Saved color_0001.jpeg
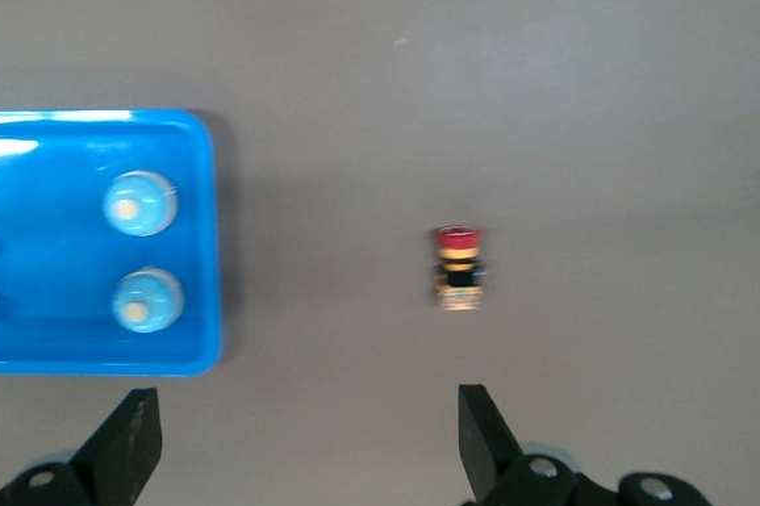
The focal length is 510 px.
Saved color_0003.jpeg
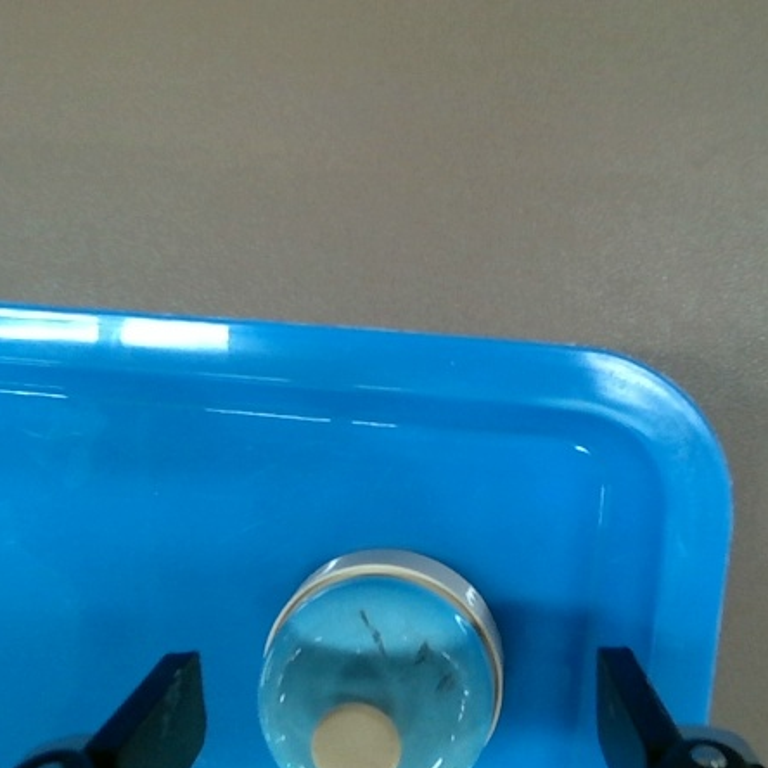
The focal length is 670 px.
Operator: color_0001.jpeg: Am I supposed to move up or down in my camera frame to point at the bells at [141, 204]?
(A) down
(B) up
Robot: B
